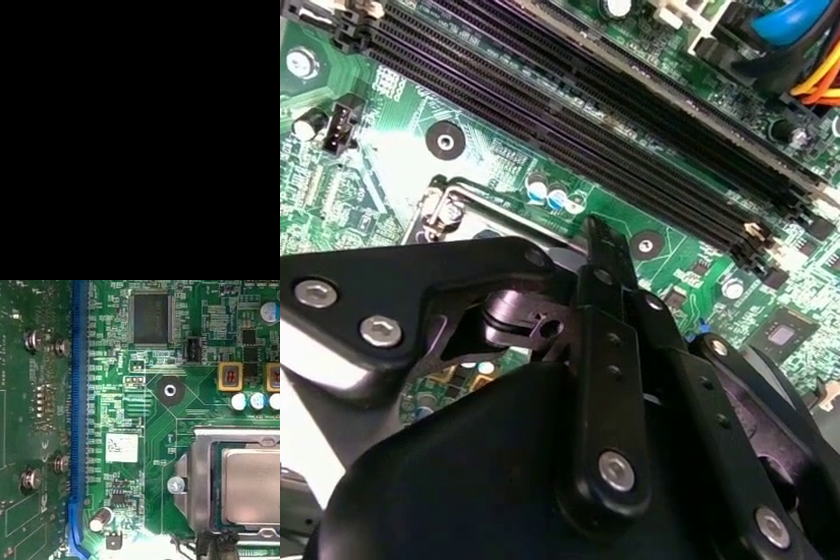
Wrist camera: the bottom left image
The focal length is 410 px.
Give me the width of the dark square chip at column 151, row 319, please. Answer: About 1.5 centimeters
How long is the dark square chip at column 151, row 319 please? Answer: About 2.1 centimeters
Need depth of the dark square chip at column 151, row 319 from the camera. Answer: About 16.3 centimeters
